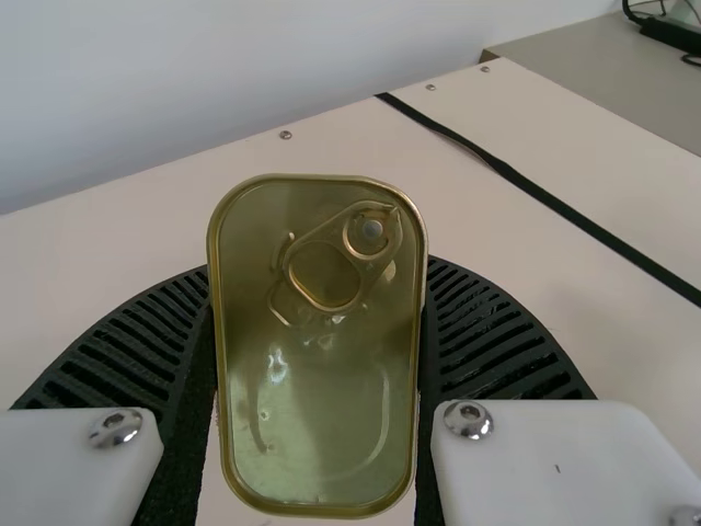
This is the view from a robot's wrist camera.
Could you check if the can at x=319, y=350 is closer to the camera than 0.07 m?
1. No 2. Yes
1
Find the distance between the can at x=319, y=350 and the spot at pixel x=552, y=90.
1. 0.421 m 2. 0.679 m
2
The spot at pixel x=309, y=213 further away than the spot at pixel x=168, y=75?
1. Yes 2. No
2
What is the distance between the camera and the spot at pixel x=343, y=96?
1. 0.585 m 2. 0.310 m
1
